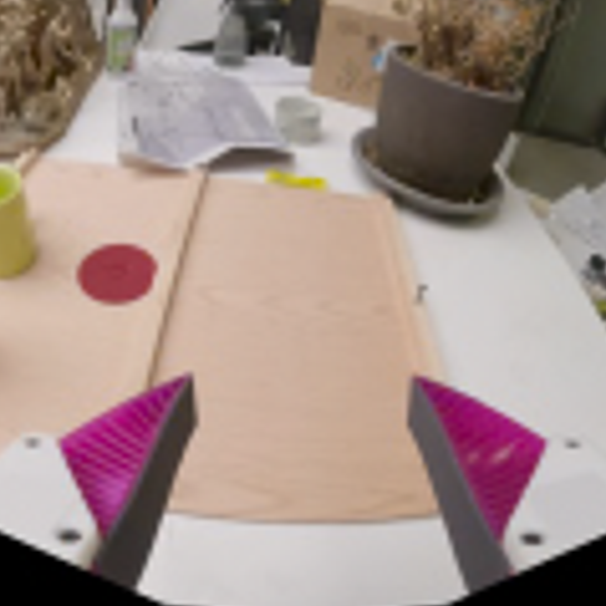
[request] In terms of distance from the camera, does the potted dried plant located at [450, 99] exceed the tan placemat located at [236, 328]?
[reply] Yes.
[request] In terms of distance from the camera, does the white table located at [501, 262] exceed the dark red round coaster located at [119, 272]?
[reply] Yes.
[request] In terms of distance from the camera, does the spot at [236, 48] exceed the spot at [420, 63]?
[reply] Yes.
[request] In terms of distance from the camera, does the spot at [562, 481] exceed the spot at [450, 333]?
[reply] No.
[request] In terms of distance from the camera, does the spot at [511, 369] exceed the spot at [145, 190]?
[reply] No.
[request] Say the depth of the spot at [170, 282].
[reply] 0.445 meters.
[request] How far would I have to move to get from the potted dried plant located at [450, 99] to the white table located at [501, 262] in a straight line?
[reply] 0.242 meters.
